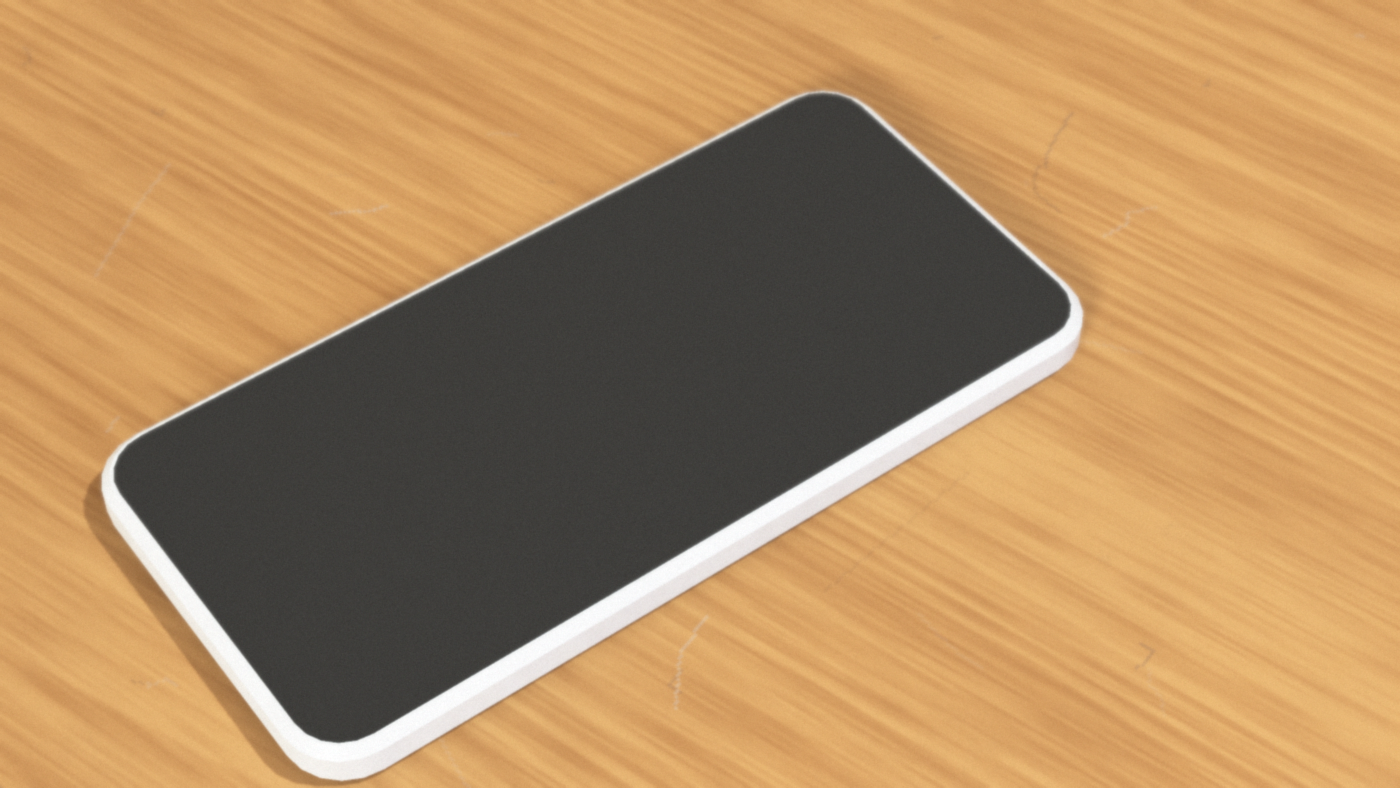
distance between the point at 1125,489 and the phone located at 580,427 - 3.4 inches.
camera-to-point at 659,576 distance - 15.9 inches.
depth of the phone located at 580,427 - 16.6 inches.
the point at 93,359 observed depth - 17.3 inches.
camera proximity the point at 437,34 vs the point at 1203,759 - The point at 1203,759.
the point at 1125,489 range from camera - 16.7 inches.
camera range to the point at 762,429 - 16.6 inches.
